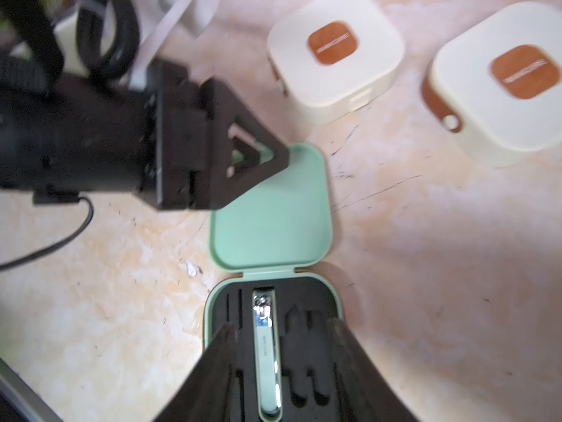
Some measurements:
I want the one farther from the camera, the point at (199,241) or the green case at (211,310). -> point at (199,241)
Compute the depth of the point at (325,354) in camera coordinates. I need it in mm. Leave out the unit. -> 175
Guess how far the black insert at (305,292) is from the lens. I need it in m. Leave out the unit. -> 0.188
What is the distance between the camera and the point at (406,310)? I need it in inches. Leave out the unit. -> 7.3
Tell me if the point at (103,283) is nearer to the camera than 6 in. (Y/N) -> N
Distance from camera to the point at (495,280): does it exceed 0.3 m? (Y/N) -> N
